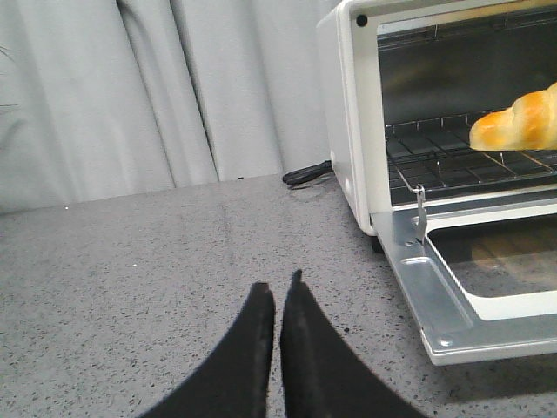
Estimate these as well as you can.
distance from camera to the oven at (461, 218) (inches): 12.8
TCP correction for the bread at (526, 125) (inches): 7.1 right, 0.3 up
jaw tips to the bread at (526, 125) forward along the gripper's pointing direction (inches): 8.1
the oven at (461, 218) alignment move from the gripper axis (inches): 5.5 right, 2.4 down
